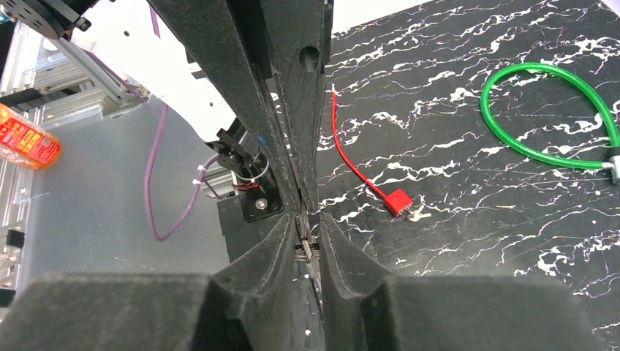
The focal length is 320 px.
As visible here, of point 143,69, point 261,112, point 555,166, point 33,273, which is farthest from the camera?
point 33,273

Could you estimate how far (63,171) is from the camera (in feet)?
2.123

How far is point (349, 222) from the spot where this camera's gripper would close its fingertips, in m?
0.367

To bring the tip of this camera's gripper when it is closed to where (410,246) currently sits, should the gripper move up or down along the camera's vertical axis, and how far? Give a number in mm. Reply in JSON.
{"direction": "down", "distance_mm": 82}

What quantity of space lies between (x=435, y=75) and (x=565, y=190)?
11.50 inches

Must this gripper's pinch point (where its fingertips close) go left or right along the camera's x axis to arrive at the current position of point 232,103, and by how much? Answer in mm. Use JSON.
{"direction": "left", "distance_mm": 29}

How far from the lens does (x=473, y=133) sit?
541mm

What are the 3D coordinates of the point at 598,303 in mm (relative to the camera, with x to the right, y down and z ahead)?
(374, 162, 408)

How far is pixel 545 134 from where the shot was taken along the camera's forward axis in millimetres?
521

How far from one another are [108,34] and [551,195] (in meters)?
0.629

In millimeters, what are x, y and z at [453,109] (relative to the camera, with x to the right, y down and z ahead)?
(258, -125, 568)

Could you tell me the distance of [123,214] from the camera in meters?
0.579

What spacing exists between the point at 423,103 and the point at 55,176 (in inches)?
29.46

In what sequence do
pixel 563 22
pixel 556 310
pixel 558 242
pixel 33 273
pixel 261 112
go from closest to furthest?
pixel 556 310
pixel 261 112
pixel 558 242
pixel 33 273
pixel 563 22

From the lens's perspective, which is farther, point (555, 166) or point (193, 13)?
point (555, 166)

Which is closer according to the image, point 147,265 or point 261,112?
point 261,112

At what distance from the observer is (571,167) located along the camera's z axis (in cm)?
49.0

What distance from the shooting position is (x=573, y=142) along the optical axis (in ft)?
1.663

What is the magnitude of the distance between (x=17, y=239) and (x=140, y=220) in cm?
24.0

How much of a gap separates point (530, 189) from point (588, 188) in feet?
0.263

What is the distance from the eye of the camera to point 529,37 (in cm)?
61.1

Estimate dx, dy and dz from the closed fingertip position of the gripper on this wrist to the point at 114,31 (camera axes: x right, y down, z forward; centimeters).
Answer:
(-21.4, -18.1, 19.6)

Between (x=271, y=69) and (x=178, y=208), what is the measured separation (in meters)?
0.504

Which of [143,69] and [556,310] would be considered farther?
[143,69]

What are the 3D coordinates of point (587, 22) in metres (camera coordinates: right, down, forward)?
(0.533, -0.301, 0.605)

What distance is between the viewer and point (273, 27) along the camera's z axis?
0.349ft

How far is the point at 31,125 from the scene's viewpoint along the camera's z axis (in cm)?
60.3
